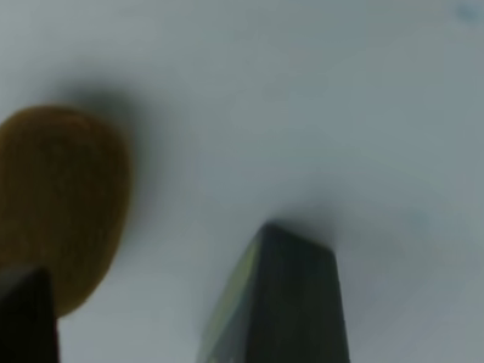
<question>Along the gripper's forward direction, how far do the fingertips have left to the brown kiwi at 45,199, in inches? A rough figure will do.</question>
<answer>4 inches.</answer>
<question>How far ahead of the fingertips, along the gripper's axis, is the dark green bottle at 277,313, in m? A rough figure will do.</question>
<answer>0.08 meters.</answer>
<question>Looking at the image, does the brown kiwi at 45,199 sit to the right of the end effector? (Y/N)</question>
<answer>N.</answer>
